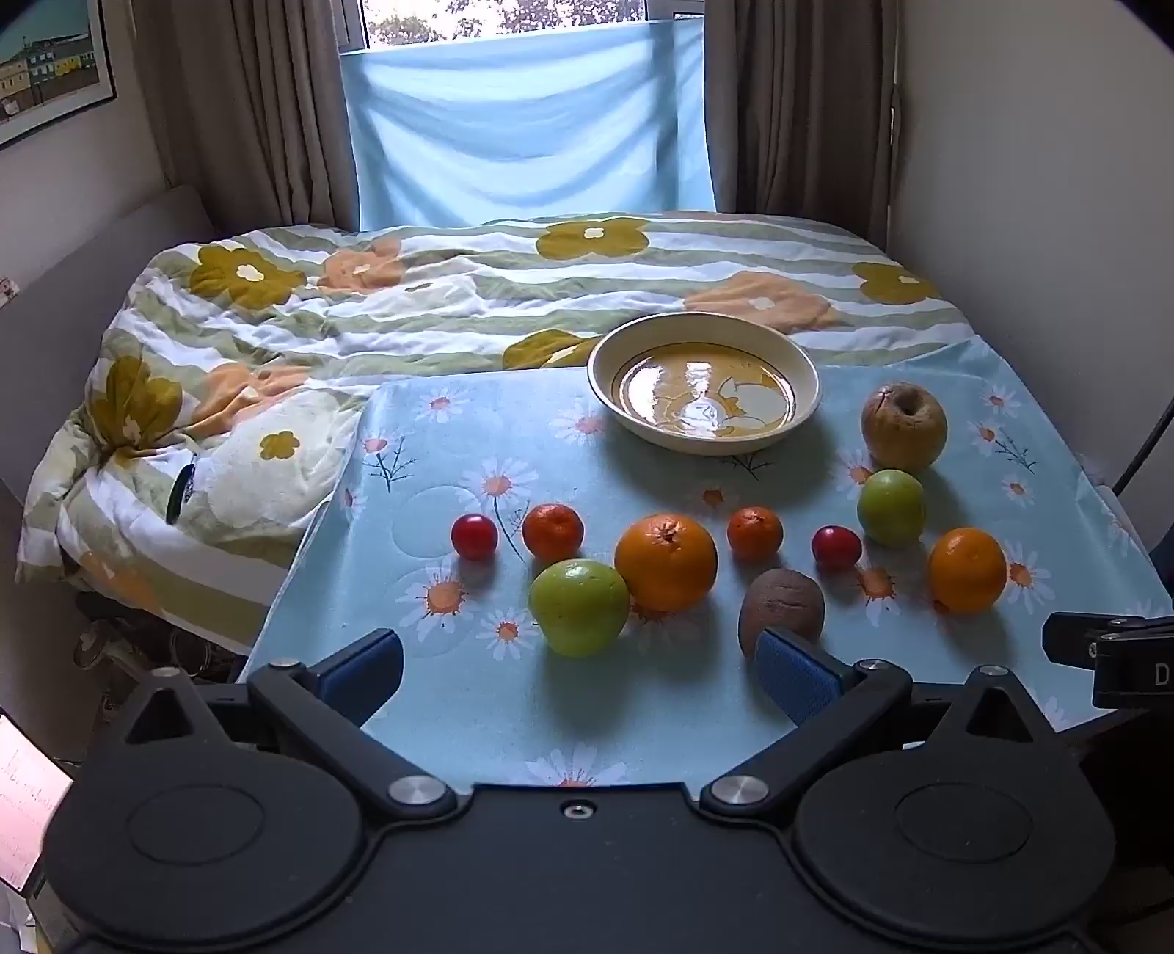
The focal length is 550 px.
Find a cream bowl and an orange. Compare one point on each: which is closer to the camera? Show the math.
Cream bowl: at (690, 412), depth ≈ 43.8 cm
Orange: at (666, 558), depth ≈ 29.6 cm
Compare the depths: 29.6 < 43.8
Closer to the camera: orange
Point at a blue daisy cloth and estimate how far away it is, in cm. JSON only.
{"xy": [483, 707], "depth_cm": 28.9}
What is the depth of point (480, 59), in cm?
116.5
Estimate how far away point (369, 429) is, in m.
0.462
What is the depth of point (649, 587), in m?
0.300
